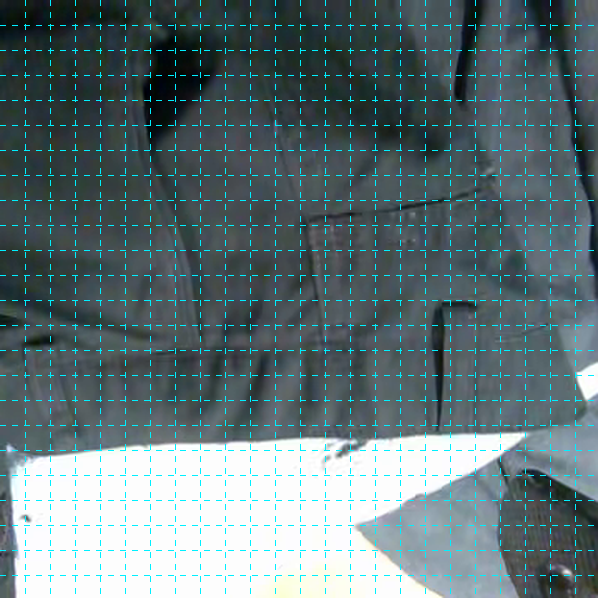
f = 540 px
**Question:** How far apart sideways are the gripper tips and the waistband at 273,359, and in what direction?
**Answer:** Just about 0.009 m to the right.

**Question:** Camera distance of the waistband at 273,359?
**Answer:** The waistband at 273,359 sits about 0.234 m away.

